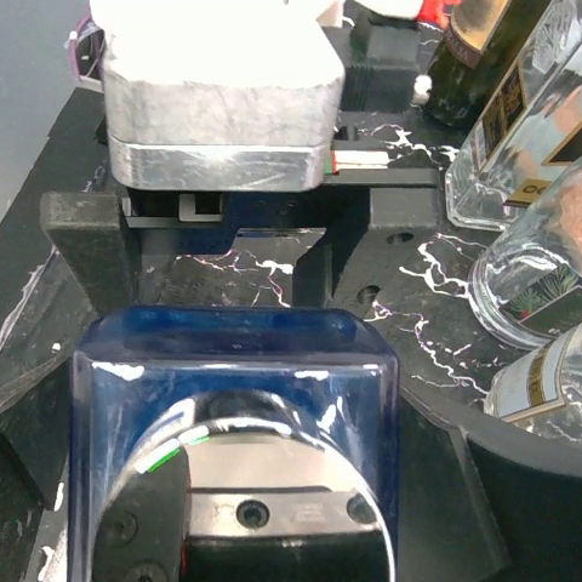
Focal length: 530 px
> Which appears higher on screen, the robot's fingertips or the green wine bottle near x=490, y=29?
The green wine bottle near x=490, y=29 is higher in the photo.
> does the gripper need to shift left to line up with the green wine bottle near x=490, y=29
no
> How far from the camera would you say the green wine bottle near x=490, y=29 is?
The camera is 39.8 cm from the green wine bottle near x=490, y=29.
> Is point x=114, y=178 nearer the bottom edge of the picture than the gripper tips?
No.
